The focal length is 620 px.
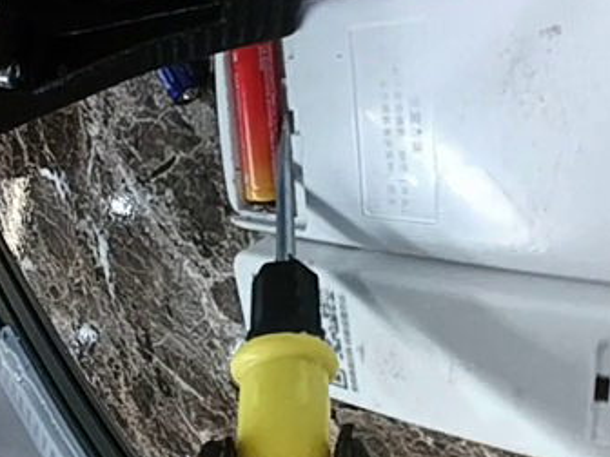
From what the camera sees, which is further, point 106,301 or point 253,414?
point 106,301

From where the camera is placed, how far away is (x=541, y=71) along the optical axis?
0.092 meters

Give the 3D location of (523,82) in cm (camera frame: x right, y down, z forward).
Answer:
(3.6, -2.3, 9.4)

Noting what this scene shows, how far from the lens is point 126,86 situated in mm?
206

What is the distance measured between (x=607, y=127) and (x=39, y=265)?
0.918 ft

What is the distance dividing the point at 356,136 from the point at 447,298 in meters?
0.036

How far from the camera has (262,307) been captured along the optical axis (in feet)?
0.368

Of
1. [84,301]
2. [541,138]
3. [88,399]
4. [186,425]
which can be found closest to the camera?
[541,138]

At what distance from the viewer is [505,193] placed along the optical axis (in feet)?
0.334

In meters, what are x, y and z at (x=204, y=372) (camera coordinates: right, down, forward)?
(-0.035, 0.051, 0.213)

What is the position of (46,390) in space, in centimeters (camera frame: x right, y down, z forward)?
(-15.0, 9.8, 33.6)

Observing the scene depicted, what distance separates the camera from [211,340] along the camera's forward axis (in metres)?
0.206

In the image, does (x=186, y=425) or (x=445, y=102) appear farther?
(x=186, y=425)

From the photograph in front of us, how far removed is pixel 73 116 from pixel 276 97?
135 millimetres

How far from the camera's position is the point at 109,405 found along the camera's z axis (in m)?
0.277

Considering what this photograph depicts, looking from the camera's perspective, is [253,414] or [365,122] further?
[365,122]

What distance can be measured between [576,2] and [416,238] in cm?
5.3

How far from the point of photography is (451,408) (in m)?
0.119

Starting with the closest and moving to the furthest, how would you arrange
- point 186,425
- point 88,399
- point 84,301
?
point 186,425 < point 84,301 < point 88,399

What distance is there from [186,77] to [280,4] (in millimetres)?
62

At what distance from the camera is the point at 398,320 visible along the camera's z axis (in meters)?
0.122

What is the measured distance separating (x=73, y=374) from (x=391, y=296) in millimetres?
231

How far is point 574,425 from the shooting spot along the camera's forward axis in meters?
0.101
